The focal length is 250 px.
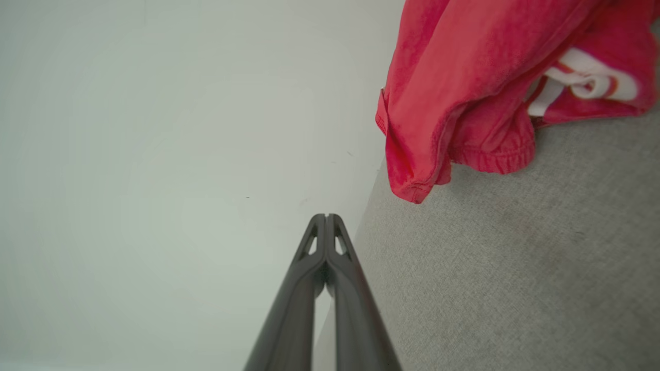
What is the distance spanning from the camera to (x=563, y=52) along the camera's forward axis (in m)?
0.10

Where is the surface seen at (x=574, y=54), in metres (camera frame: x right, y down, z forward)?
(0.096, -0.051, 0.093)

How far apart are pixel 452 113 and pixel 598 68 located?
0.175ft

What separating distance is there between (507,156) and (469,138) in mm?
21

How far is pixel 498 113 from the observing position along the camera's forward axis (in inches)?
4.56

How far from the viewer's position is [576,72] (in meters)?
0.10

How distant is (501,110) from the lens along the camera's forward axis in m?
0.12

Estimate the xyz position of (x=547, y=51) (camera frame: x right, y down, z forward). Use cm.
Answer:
(8.4, -5.1, 9.3)

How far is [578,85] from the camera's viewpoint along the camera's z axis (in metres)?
0.10

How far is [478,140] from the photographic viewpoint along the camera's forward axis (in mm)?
128

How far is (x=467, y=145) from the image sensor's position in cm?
13.4

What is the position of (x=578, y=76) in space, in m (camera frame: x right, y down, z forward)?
(0.099, -0.043, 0.095)

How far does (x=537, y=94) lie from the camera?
112 mm

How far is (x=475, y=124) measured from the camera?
0.12m
